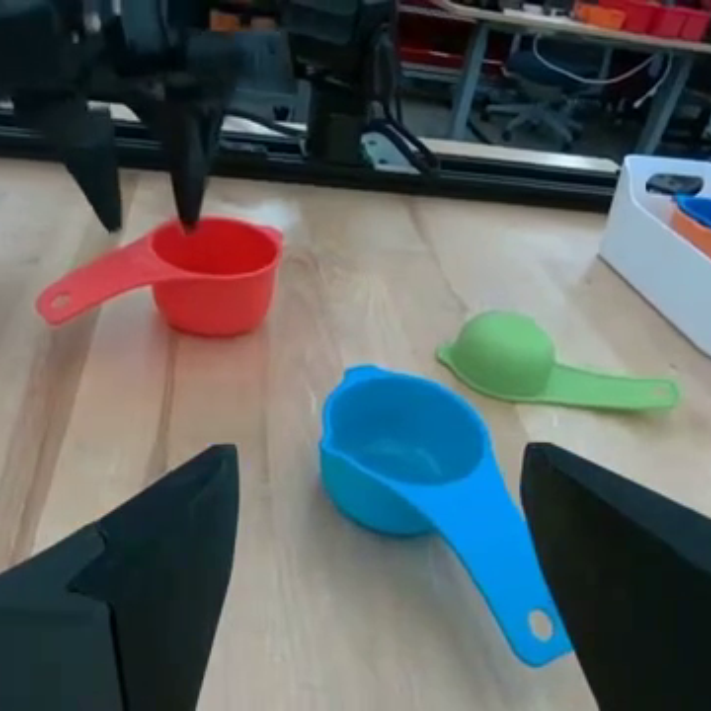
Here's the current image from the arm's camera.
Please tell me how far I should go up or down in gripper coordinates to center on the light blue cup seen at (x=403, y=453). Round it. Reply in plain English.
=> The up/down move of the end effector in its own frame that lines it up with the light blue cup seen at (x=403, y=453) is 4 in down.
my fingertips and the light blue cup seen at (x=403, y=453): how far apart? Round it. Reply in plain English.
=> Measured from the fingertips, the light blue cup seen at (x=403, y=453) is 8 in away.
